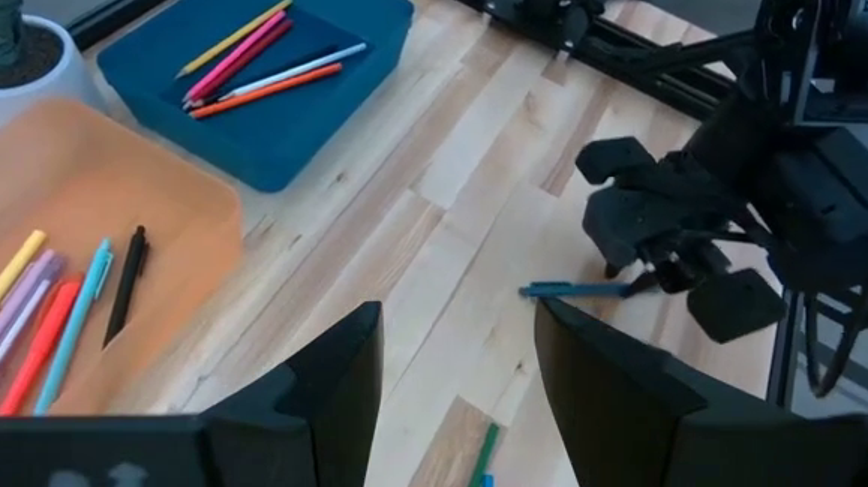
Suppose the picture is rotated 270 degrees counterclockwise. Is the blue pen @ (x=99, y=267) then in the bottom or top half?
(a) top
(b) bottom
Answer: (a) top
If only the gripper can be moved, which way, right or left, should it go in the camera image to line up with the blue pen @ (x=99, y=267)?
(a) left
(b) right
Answer: (a) left
If the gripper pulled the black pen @ (x=140, y=244) sideways toward itself, which way would the black pen @ (x=140, y=244) slide, right or left, from the camera's view?
(a) left
(b) right
Answer: (b) right
